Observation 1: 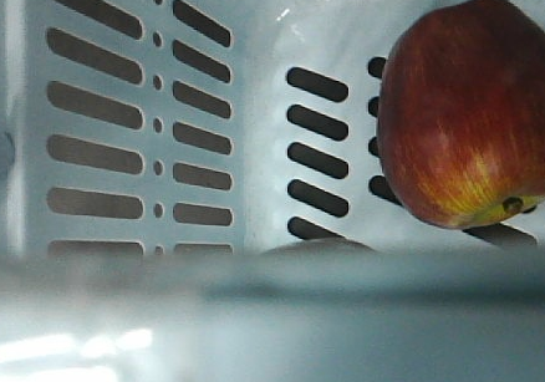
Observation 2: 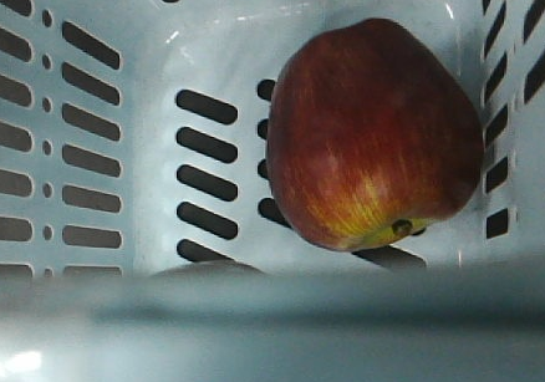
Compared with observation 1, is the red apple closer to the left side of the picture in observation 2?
yes
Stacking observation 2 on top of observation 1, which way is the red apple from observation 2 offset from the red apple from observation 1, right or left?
left
